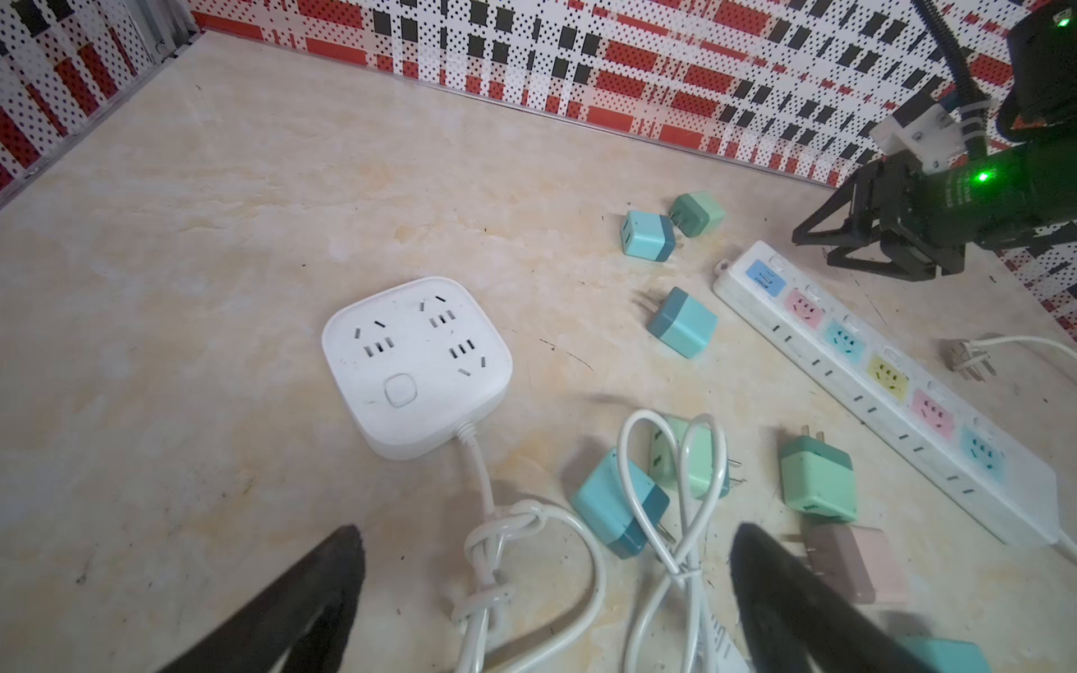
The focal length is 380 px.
Q: Which of these is tinier in real life, the teal cube-shaped charger plug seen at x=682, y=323 or the white socket block seen at x=417, y=351?
A: The teal cube-shaped charger plug
Q: The power strip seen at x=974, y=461 stays put; if you carried the white socket block seen at x=417, y=351 there, would you move it right or left across the image?
A: Right
Q: From the camera's view, to reach the power strip, which way must the teal cube-shaped charger plug travel horizontally?
A: Right
Q: If the robot picked up the teal cube-shaped charger plug, which way would it have to carry it in the image to reach the power strip, down or up?
A: Down
